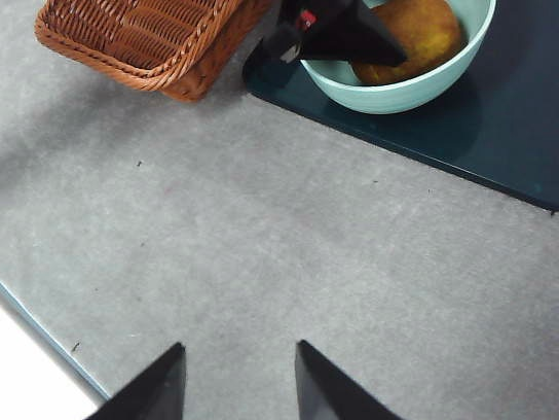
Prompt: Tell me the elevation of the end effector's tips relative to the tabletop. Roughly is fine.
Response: 17 cm

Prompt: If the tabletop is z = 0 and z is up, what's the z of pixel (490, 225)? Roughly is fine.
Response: 0 cm

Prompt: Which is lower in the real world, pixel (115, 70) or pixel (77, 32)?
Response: Pixel (77, 32)

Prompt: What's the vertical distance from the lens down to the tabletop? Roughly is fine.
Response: 29 cm

